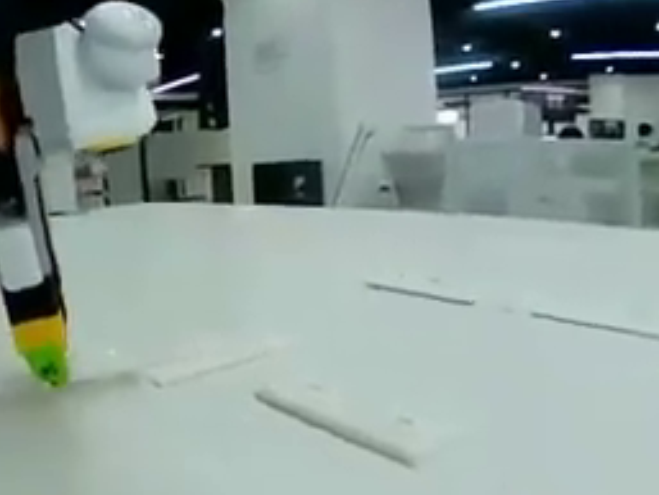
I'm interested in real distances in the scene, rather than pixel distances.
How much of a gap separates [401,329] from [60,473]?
260 mm

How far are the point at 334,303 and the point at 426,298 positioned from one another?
84 millimetres

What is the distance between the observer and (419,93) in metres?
3.326

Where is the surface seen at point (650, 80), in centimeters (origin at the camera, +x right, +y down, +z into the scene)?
(362.6, -186.1, 509.1)

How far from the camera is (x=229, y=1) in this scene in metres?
3.316

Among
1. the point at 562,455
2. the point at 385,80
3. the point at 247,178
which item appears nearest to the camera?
the point at 562,455

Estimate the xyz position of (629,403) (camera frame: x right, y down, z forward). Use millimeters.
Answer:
(160, 80, 246)

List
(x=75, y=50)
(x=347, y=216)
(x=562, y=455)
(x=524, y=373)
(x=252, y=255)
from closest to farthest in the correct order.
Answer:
(x=562, y=455) → (x=75, y=50) → (x=524, y=373) → (x=252, y=255) → (x=347, y=216)

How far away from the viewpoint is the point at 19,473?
0.192 meters

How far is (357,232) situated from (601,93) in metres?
5.543

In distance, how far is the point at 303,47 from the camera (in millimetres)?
2965

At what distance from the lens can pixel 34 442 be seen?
0.723ft

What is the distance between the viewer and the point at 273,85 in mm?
3171

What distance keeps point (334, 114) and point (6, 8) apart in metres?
3.381

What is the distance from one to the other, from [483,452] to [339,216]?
979 mm

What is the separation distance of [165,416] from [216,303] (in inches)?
8.98

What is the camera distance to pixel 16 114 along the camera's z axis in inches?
9.86

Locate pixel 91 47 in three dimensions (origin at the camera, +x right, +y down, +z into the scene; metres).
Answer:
(-0.120, -0.104, 0.244)

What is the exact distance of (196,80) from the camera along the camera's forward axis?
200.95 inches

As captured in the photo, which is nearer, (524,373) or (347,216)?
(524,373)

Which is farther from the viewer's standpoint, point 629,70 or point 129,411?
point 629,70

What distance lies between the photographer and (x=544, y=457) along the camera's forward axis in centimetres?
20.8

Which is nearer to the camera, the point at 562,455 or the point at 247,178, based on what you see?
the point at 562,455
